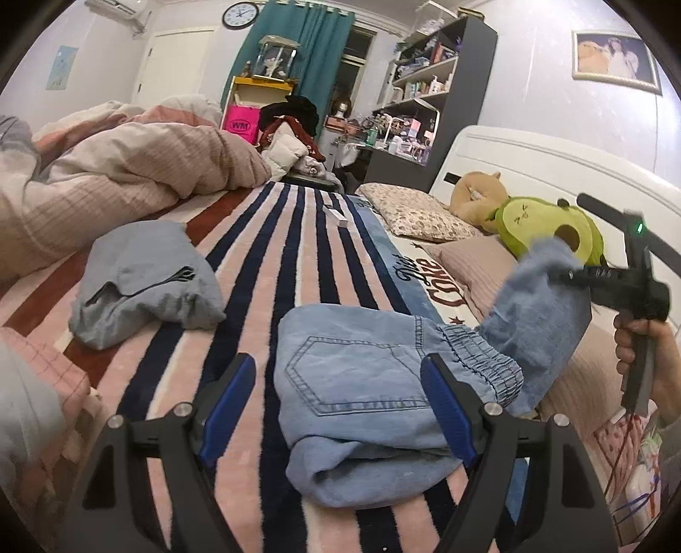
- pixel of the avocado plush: [549, 226]
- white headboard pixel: [532, 170]
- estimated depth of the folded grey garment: 27 cm
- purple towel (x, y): Not in view
